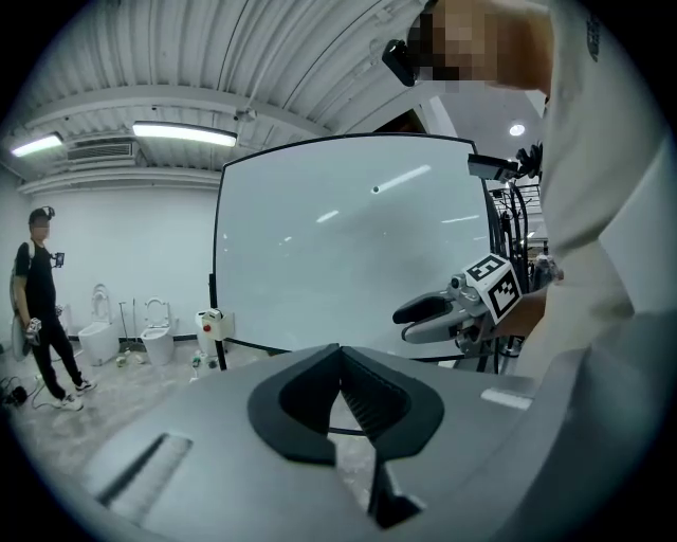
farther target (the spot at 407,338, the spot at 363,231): The spot at 363,231.
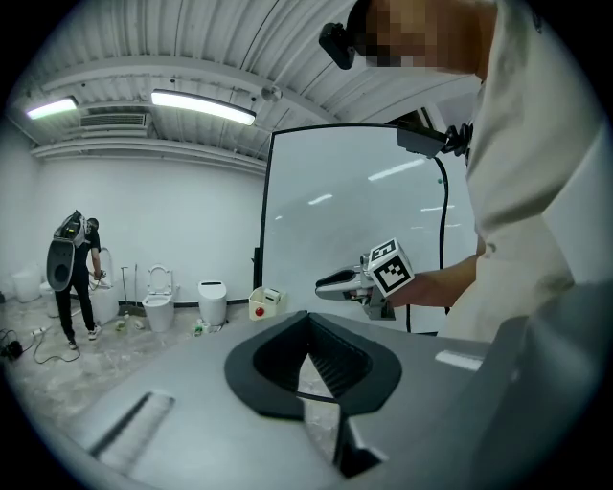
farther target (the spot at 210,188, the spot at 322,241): The spot at 210,188.
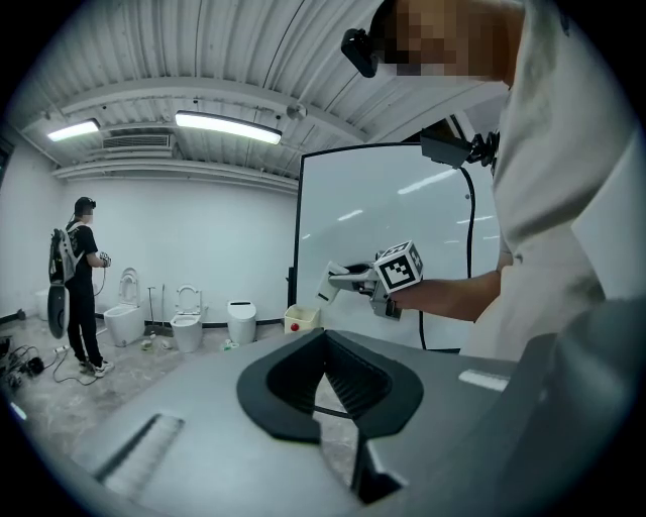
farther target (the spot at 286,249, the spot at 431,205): The spot at 286,249.
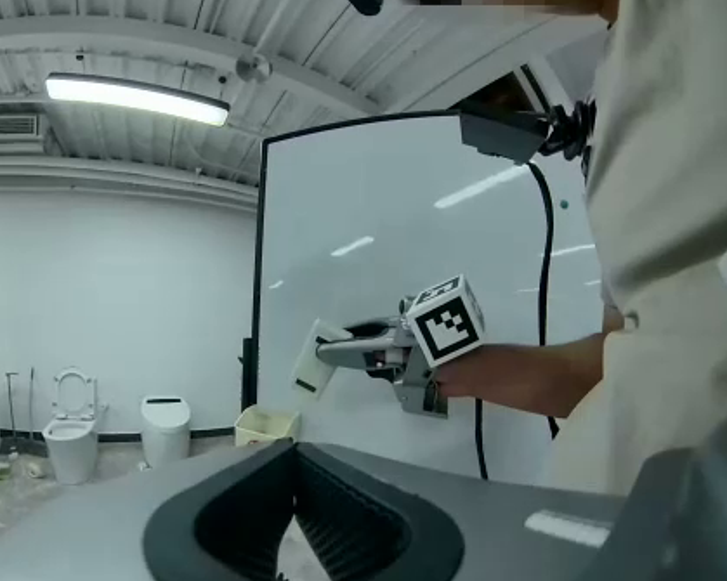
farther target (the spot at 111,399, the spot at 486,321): The spot at 111,399.
